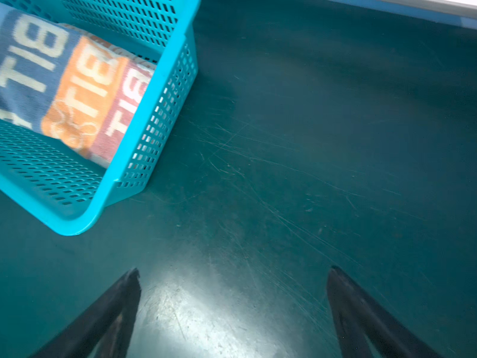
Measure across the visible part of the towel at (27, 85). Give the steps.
Real size ≈ 13.3 cm
Edges: (13, 123), (52, 23)
Size in pixels = sqrt((52 - 13)^2 + (123 - 23)^2) = 107 px
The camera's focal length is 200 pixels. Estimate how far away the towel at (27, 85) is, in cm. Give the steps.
Depth = focal length * real size / size in pixels = 200 * 13.3 / 107 = 24.9 cm
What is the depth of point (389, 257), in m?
0.212
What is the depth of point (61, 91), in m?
0.255
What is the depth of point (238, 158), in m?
0.264
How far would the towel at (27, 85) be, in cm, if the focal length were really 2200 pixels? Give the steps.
Depth = focal length * real size / size in pixels = 2200 * 13.3 / 107 = 273.5 cm
